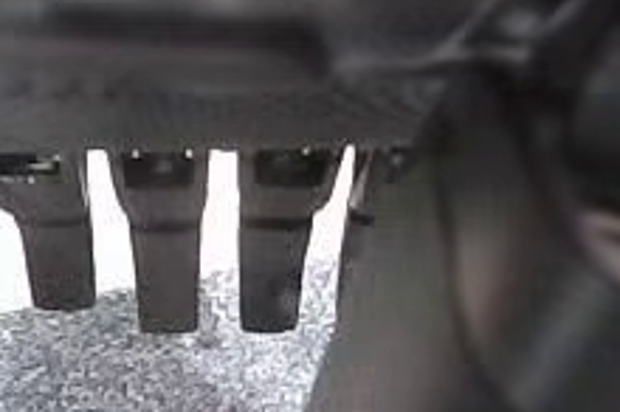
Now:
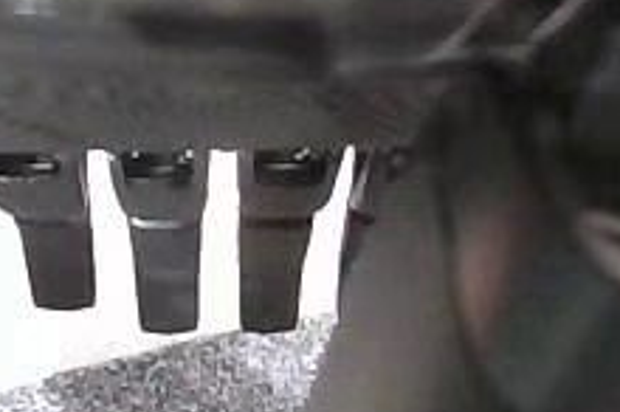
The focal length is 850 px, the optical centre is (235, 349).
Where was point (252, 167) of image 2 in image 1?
on the gripper
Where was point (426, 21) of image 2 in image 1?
on the gripper
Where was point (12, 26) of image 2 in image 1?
on the gripper
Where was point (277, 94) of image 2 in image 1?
on the gripper
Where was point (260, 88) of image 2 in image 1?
on the gripper
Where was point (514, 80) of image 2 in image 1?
on the gripper
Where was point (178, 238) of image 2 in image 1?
on the gripper
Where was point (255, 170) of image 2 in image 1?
on the gripper
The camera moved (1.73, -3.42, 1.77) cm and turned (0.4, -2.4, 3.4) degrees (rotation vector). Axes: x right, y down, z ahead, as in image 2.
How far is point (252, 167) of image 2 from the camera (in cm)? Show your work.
In image 1: it moves with the camera, so can't triangulate
Depth ≈ 14.4 cm
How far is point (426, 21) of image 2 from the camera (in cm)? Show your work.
In image 1: it moves with the camera, so can't triangulate
Depth ≈ 5.7 cm
